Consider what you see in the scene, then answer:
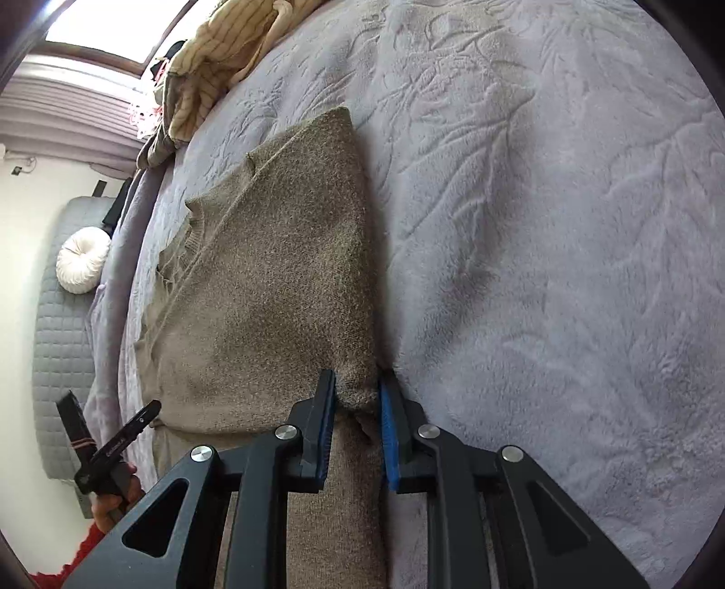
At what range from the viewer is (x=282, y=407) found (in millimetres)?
119

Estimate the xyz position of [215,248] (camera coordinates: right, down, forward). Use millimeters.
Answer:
(-97, -42, 172)

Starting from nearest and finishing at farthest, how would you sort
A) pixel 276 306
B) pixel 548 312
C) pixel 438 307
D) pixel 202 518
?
pixel 202 518
pixel 548 312
pixel 438 307
pixel 276 306

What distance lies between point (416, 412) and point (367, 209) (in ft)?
0.27

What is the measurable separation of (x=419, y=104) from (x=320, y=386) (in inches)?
5.04

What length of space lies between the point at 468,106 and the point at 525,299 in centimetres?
8.1

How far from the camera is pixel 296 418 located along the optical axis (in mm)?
87

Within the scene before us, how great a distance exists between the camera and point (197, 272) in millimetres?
191

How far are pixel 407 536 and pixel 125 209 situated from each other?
82.1 cm

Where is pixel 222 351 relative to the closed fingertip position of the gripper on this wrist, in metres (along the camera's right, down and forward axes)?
(-0.084, -0.010, 0.029)

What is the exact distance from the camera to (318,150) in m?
0.12

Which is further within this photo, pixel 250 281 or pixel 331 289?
pixel 250 281

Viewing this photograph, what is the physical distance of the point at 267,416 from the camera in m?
0.12

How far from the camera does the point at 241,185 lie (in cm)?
17.5

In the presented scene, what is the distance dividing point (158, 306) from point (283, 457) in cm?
32.6

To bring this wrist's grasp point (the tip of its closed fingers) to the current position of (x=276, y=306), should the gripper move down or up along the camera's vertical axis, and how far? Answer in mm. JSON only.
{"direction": "up", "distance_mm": 38}

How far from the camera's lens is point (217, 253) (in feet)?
0.56

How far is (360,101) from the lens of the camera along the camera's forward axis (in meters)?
0.13

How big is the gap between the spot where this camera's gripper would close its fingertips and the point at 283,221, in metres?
0.09

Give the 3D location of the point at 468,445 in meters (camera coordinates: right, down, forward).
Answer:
(0.036, 0.043, 0.077)

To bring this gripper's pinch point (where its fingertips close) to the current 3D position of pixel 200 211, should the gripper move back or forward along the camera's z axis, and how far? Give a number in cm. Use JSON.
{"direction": "forward", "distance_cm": 8.2}

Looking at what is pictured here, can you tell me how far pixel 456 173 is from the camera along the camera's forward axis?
89 mm

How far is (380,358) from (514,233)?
0.214ft

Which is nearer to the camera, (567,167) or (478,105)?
(567,167)

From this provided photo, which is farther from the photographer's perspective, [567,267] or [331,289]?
[331,289]

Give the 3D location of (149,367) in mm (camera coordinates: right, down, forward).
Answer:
(-281, 79, 297)

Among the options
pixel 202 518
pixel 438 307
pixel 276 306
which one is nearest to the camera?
pixel 202 518
